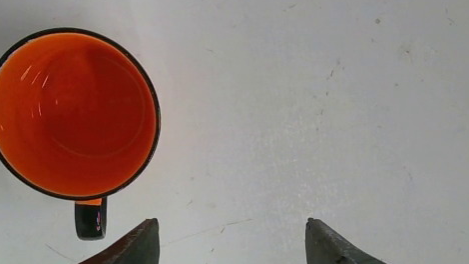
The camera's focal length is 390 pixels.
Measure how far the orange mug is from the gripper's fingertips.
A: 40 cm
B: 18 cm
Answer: B: 18 cm
